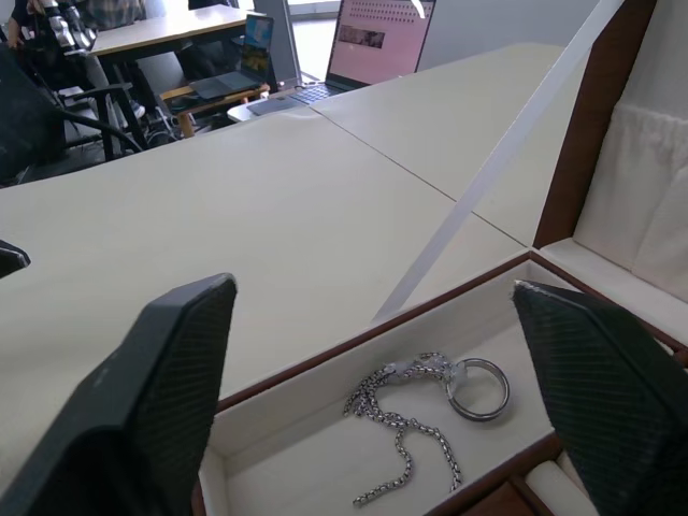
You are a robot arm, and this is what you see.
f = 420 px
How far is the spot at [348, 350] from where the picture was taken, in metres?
0.169 metres
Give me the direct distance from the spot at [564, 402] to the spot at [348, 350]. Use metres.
0.097 metres
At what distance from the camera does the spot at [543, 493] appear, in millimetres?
110 millimetres
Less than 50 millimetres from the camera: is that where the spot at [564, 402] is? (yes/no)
no
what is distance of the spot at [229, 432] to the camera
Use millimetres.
157 millimetres
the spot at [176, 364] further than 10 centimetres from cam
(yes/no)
no
